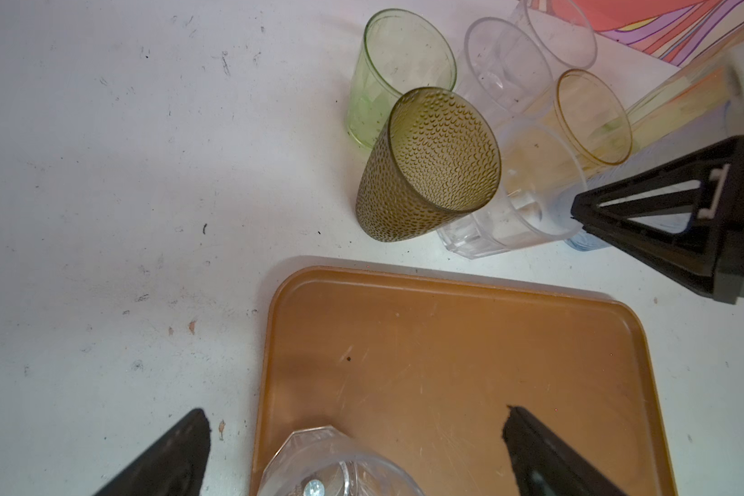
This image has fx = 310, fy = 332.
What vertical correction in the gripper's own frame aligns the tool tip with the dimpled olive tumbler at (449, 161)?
Up by 4.4 cm
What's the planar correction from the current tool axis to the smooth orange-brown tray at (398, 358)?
Right by 3.4 cm, down by 8.6 cm
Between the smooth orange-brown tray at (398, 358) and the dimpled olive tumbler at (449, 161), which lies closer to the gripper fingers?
The smooth orange-brown tray
